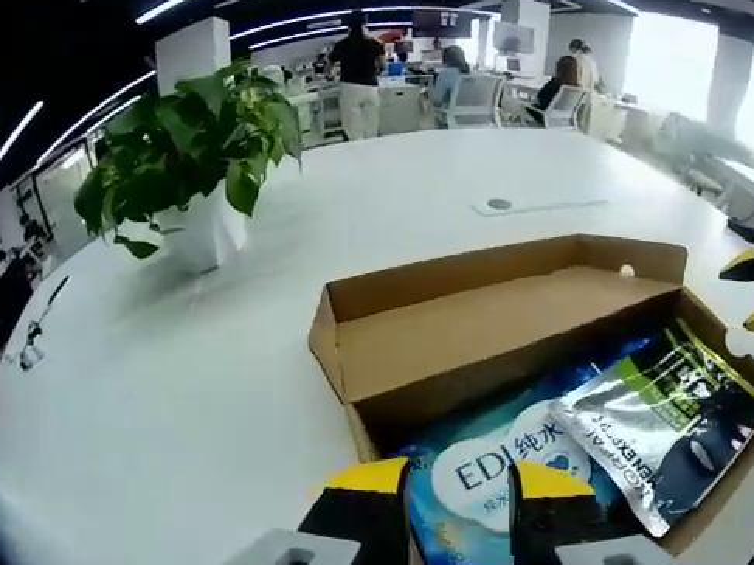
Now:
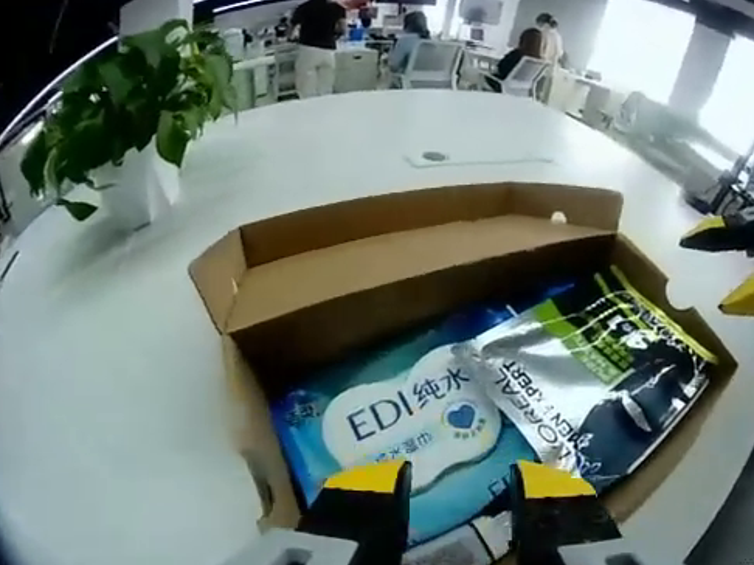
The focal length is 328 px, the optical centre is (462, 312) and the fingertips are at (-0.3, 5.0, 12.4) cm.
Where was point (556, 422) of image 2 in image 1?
[638, 467]
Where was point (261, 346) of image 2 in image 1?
[379, 411]
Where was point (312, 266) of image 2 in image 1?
[405, 325]
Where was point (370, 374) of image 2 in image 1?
[473, 430]
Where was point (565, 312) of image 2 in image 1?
[642, 368]
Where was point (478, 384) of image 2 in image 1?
[571, 436]
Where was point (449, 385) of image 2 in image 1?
[545, 438]
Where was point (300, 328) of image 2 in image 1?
[412, 392]
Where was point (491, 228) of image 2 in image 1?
[566, 284]
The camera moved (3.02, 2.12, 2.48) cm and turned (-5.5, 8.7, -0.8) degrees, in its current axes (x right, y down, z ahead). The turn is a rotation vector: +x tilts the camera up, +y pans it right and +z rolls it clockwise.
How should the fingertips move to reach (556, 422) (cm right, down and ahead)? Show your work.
In image 1: (638, 467)
Lens distortion: too large to triangulate
Depth by eye ≈ 16.0 cm
Right of the camera ≈ 4.9 cm
Down from the camera ≈ 5.8 cm
Offset = (right, down, depth) - fingertips = (4.9, 5.8, 16.0) - (-0.3, 5.0, 12.4) = (5.2, 0.8, 3.6) cm
Between the fingers? no
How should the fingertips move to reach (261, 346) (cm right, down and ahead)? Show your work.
In image 1: (379, 411)
Lens distortion: too large to triangulate
Depth by eye ≈ 14.6 cm
Right of the camera ≈ -10.4 cm
Down from the camera ≈ 1.8 cm
Offset = (right, down, depth) - fingertips = (-10.4, 1.8, 14.6) - (-0.3, 5.0, 12.4) = (-10.1, -3.2, 2.2) cm
Between the fingers? no
